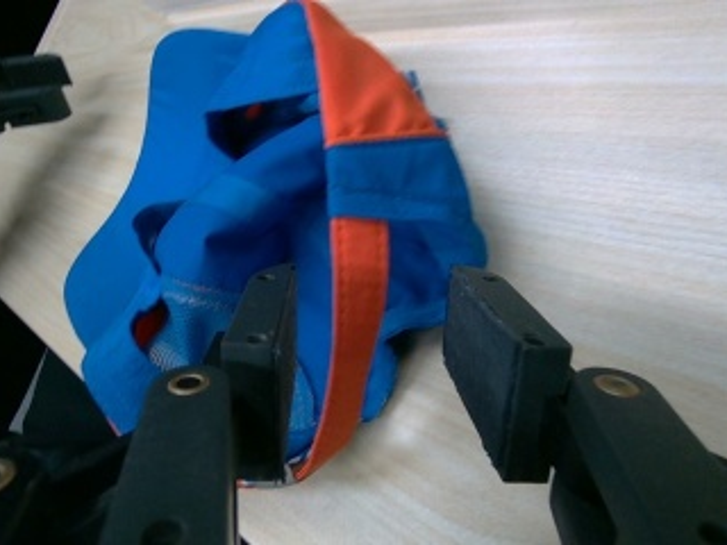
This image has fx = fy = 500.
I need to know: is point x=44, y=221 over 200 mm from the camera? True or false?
true
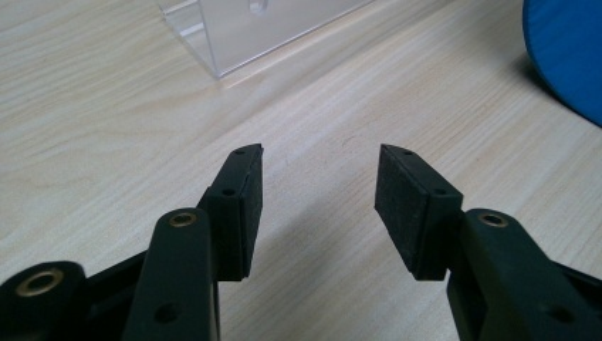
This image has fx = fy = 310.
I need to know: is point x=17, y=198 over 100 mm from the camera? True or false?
true
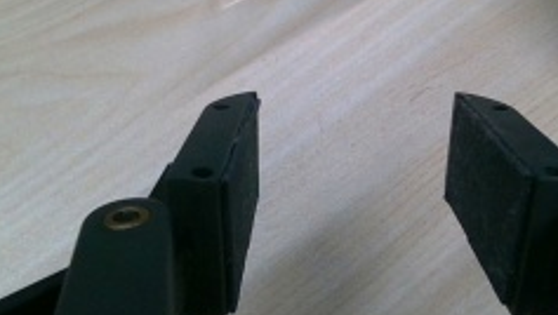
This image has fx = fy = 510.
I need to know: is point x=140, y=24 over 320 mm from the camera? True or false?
false
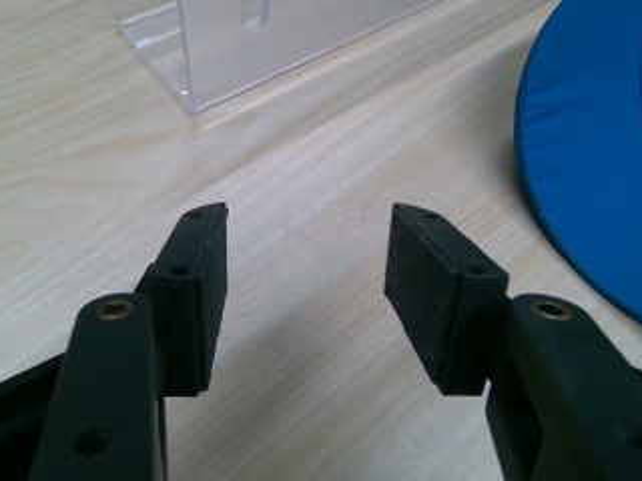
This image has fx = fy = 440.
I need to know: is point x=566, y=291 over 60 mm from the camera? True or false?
true
